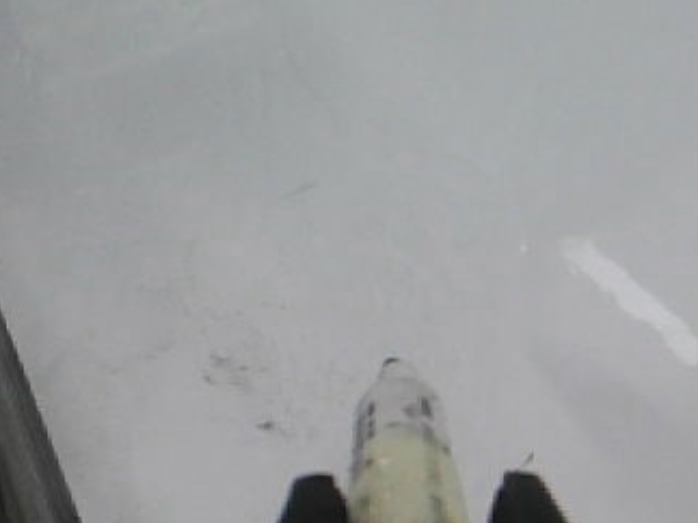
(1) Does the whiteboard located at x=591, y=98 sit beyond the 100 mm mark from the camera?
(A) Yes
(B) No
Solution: A
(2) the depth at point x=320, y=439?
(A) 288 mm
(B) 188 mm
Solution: A
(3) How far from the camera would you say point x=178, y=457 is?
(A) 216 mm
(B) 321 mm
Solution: B
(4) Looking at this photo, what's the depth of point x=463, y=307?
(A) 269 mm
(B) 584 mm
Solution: A
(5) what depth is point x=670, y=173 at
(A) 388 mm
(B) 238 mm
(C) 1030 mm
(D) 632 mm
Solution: B
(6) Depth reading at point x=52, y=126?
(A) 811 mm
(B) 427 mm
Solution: B
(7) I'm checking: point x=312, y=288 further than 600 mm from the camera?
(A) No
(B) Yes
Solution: A
